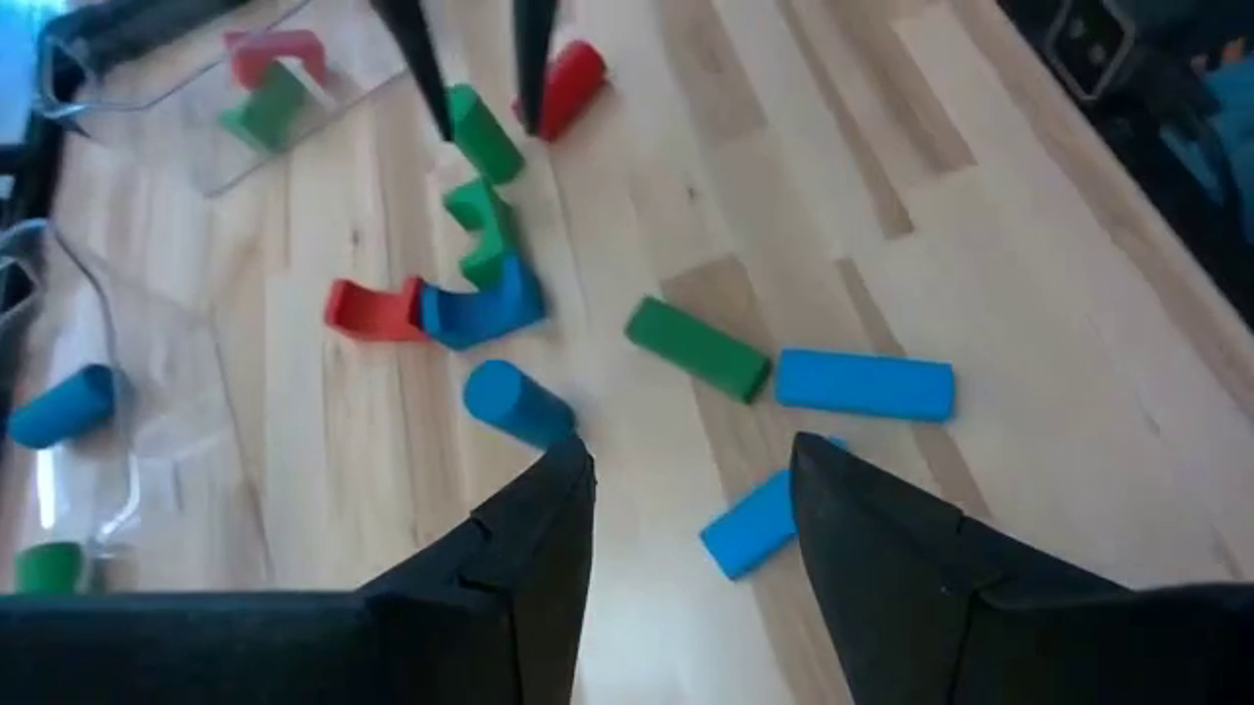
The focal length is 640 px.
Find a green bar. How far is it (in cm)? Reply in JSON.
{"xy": [696, 349], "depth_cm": 31.6}
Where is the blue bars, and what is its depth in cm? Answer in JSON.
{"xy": [863, 382], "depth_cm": 28.6}
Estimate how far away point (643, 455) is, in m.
0.318
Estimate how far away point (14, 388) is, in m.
0.472
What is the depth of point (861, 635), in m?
0.081
